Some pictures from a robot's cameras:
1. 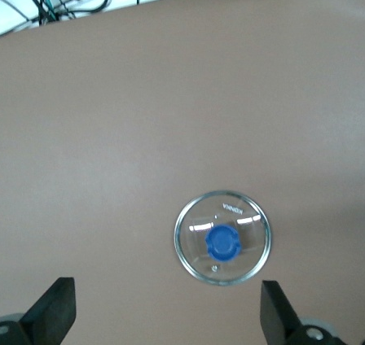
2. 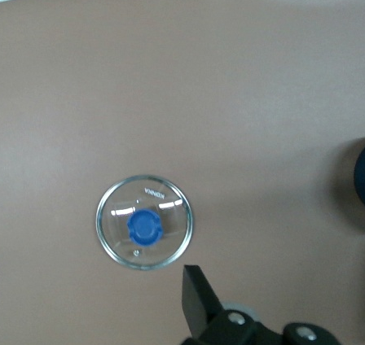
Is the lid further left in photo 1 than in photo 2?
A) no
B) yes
A
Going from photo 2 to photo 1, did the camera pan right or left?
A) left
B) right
A
